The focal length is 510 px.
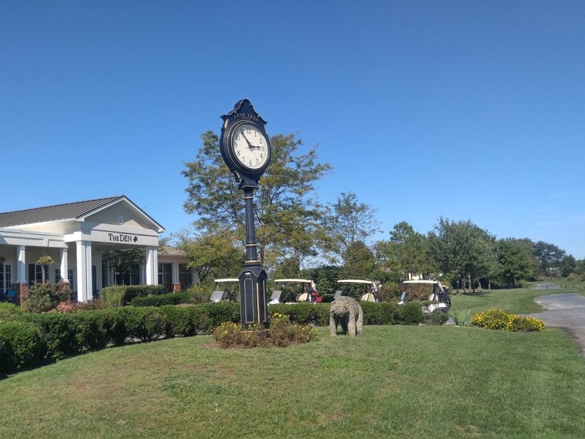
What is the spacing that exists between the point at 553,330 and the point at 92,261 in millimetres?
24643

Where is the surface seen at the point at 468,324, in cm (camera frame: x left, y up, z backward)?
(-568, -341, -1638)

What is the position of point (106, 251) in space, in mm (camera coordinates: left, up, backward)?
(11516, -1957, -31391)

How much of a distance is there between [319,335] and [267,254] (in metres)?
14.9

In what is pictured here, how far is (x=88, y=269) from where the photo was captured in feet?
82.4

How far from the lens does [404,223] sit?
221ft

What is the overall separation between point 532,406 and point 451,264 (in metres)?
41.9

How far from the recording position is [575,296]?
116ft

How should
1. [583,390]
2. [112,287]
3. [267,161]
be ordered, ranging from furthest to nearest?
1. [112,287]
2. [267,161]
3. [583,390]

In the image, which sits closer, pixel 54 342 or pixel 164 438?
pixel 164 438

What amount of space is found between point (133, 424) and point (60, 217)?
73.4ft

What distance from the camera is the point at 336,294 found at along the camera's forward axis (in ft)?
45.0

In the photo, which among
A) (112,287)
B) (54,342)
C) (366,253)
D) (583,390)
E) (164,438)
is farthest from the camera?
(366,253)

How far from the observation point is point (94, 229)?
2588cm

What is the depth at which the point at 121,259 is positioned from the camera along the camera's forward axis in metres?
31.5

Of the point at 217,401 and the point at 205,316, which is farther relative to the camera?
the point at 205,316

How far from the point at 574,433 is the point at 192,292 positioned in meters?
24.2

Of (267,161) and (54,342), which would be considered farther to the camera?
(267,161)

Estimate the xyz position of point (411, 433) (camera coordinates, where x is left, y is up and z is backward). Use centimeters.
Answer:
(-132, -237, -562)

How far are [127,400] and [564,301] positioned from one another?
3044 centimetres

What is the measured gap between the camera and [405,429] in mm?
5734

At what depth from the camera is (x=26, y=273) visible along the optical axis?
24875mm

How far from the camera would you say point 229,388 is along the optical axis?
686 cm
